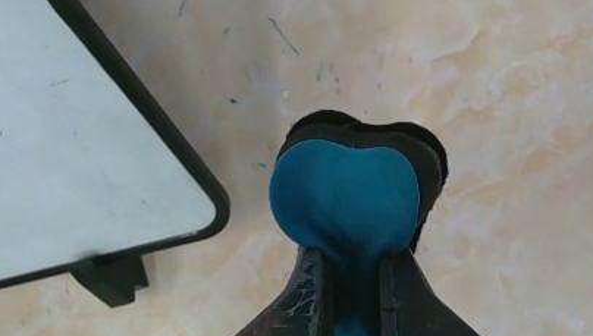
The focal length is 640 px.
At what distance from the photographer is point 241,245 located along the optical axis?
30.0 centimetres

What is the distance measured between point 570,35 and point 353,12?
0.099 m

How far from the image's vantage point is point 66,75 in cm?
21.7

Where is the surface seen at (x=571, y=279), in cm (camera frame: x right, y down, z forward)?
(11.4, 4.6, 24.9)

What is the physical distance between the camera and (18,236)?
0.281m

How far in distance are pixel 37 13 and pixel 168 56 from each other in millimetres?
127

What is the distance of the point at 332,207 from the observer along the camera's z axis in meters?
0.128

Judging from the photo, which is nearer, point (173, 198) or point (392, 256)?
point (392, 256)

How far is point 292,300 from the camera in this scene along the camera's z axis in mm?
106

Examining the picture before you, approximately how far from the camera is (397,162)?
0.125 meters

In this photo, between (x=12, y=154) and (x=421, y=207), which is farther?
(x=12, y=154)

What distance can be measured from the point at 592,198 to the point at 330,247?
0.548 feet

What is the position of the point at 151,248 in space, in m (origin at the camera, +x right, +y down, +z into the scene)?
(-0.060, 0.034, 0.281)

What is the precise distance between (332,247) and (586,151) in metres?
0.170

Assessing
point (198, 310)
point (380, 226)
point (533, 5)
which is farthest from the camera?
point (198, 310)

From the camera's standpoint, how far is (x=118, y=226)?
271mm

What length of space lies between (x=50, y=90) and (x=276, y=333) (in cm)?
15.9

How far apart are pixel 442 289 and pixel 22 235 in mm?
177

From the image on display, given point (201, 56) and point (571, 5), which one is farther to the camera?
point (201, 56)

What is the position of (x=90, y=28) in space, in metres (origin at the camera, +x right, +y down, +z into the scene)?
(-0.063, -0.043, 0.206)

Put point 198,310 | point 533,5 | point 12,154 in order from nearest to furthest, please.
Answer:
point 12,154 → point 533,5 → point 198,310

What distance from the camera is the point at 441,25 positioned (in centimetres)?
28.1

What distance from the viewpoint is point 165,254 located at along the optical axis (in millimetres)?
312
